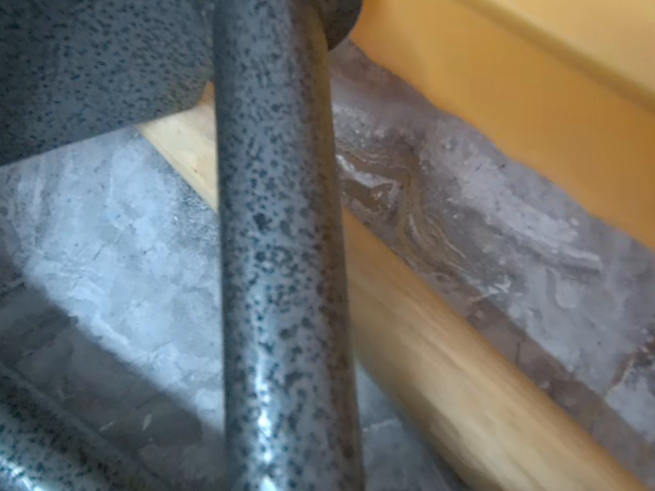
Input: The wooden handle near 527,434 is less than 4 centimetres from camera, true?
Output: no
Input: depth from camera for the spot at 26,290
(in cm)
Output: approximately 15.3 centimetres
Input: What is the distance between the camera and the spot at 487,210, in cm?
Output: approximately 13.4 centimetres
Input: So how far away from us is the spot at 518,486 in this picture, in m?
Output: approximately 0.100 metres
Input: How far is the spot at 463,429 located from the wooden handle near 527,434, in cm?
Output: approximately 1.2 centimetres
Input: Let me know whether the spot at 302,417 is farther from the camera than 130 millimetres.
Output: no
